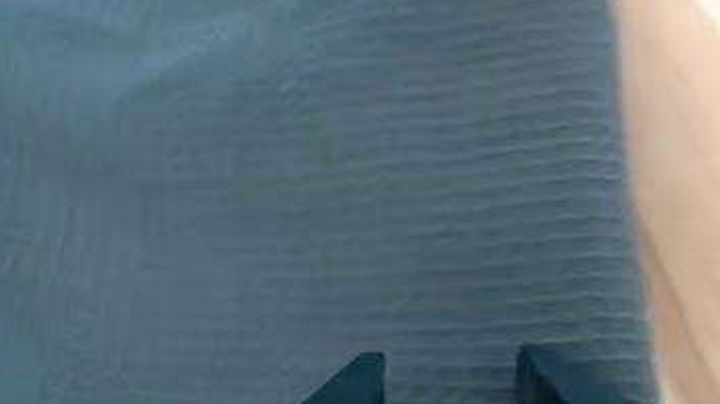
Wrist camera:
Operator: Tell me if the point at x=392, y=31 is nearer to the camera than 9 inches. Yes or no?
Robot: yes
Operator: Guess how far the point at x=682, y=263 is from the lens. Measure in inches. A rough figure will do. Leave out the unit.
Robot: 5
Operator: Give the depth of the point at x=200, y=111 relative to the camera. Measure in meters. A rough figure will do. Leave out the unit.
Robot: 0.16
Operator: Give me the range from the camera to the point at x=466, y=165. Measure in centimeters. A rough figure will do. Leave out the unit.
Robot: 14
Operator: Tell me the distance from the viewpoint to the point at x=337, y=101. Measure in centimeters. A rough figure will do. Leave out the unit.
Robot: 15
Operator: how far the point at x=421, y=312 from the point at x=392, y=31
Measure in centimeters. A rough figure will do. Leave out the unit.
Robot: 7
